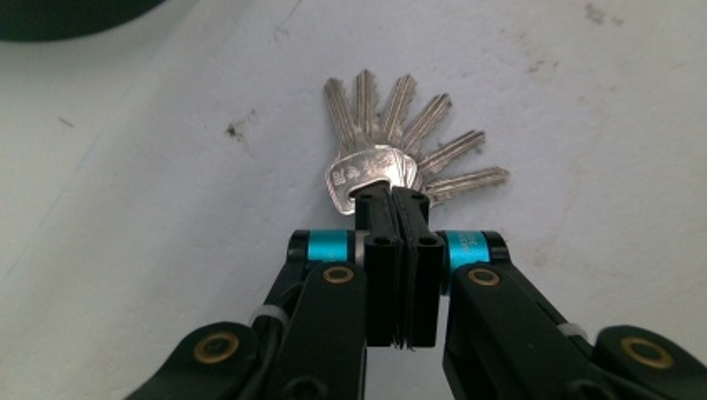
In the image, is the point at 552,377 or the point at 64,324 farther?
the point at 64,324

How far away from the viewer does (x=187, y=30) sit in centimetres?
12.9

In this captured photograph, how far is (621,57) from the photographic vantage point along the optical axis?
14.0cm

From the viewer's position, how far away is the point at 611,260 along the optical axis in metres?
0.132

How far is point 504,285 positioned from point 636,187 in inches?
4.14

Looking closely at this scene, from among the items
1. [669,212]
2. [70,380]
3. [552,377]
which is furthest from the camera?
[669,212]

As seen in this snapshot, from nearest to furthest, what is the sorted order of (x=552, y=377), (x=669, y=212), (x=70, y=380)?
1. (x=552, y=377)
2. (x=70, y=380)
3. (x=669, y=212)

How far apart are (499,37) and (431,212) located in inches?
2.85

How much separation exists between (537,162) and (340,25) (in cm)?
8.9

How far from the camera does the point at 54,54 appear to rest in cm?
12.4

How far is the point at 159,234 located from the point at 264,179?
0.040 meters

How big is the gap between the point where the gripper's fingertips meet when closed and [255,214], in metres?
0.045

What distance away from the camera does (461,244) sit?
0.083m

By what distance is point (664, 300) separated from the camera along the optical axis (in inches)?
5.22

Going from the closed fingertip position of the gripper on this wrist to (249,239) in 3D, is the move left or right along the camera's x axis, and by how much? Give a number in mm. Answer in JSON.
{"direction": "left", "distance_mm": 45}

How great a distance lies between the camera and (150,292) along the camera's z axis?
120mm

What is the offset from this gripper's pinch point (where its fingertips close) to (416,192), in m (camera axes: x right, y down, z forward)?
(0.008, -0.010, -0.009)

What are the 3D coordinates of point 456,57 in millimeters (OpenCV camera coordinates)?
(38, -53, 135)

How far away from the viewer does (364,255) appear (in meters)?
0.080

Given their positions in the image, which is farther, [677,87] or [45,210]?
[677,87]

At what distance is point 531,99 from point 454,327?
0.101 m

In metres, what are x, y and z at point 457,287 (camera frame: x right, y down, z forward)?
(0.020, 0.017, 0.071)

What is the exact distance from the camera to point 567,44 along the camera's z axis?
139 millimetres

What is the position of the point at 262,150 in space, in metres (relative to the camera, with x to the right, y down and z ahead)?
(-0.032, -0.017, 0.127)

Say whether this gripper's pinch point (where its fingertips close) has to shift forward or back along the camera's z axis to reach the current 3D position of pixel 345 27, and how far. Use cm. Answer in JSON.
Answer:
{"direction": "forward", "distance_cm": 1.9}

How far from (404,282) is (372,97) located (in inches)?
2.87
